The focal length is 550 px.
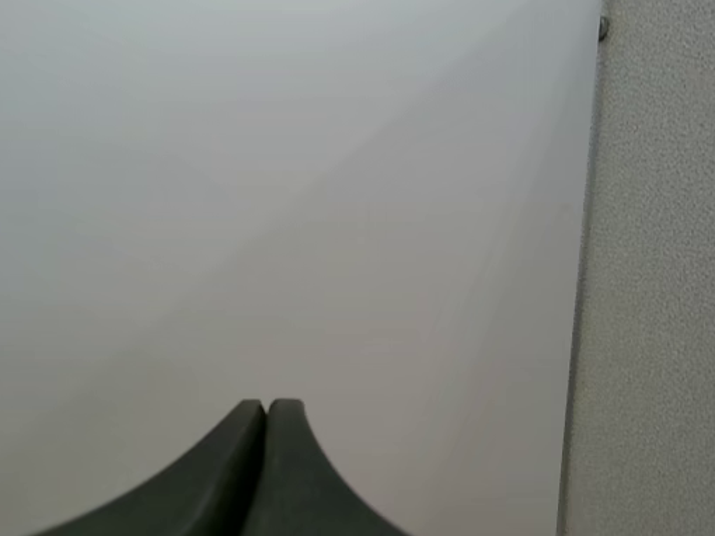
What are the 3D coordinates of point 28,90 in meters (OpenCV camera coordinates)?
(-0.206, -0.111, 0.328)

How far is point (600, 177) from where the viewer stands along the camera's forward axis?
0.49 meters

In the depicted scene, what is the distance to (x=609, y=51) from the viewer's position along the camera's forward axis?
475 mm

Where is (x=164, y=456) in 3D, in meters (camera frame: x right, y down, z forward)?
(-0.148, 0.144, 0.405)

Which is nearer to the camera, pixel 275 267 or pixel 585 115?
pixel 275 267

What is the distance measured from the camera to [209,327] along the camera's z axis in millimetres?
398

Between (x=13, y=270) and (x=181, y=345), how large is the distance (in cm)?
12.2

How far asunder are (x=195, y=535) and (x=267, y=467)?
25mm

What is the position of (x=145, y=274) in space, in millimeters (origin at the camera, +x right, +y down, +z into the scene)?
(-149, 5, 374)

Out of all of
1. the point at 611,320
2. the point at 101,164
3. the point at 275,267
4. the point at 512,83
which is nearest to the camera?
the point at 101,164

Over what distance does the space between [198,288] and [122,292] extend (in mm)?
52

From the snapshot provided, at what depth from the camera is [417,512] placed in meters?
0.50

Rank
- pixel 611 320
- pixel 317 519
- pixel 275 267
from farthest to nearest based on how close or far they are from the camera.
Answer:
pixel 611 320 > pixel 275 267 > pixel 317 519

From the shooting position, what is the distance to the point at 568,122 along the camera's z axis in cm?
47.8

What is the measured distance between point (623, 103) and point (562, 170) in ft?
0.23

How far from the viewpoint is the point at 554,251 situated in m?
0.50

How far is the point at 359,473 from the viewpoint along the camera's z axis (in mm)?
470

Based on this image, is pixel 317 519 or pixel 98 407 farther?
pixel 98 407

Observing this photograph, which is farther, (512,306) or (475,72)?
(512,306)

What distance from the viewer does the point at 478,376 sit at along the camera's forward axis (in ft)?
1.62

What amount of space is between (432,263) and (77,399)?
0.950 feet

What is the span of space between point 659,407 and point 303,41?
400 mm

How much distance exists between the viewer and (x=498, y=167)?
460 mm
